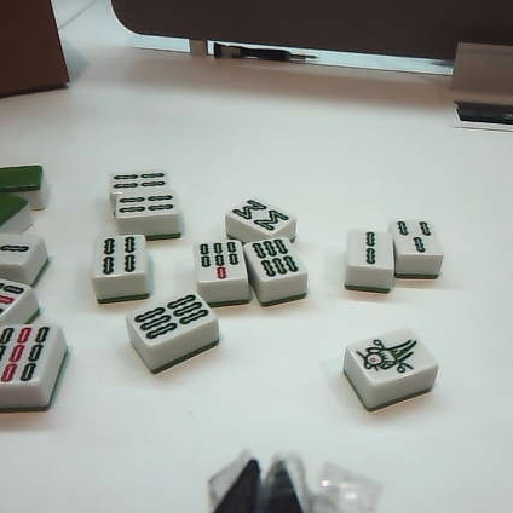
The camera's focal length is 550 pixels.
Taken left-right from the claw, the loose tiles is located 0.074 meters to the left.
Along the gripper's pointing direction, the loose tiles lies ahead of the fingertips by 0.185 meters.
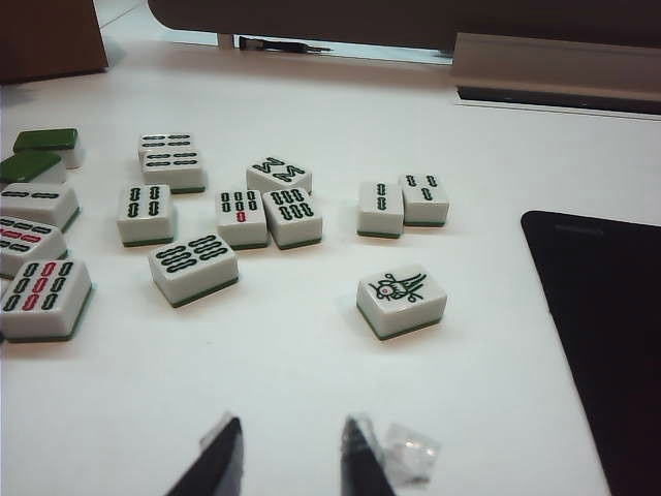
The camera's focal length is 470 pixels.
Taken left-right from the claw, the bird-marked tile is located 0.044 meters to the right.
Along the gripper's pointing direction, the bird-marked tile lies ahead of the fingertips by 0.153 meters.
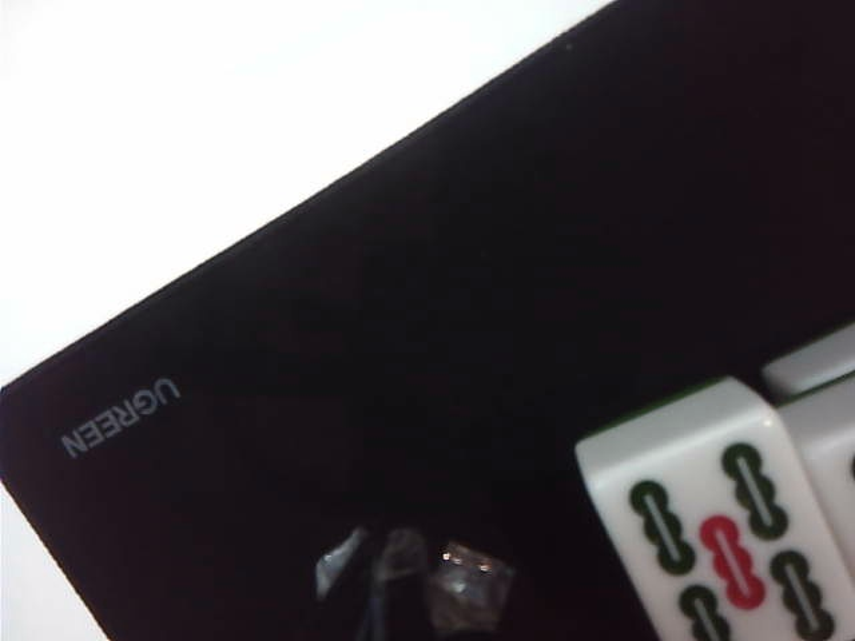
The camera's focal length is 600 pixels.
Taken left-right from the claw, the pale printed logo is located 0.073 meters to the left.
Along the gripper's pointing direction, the pale printed logo lies ahead of the fingertips by 0.059 meters.
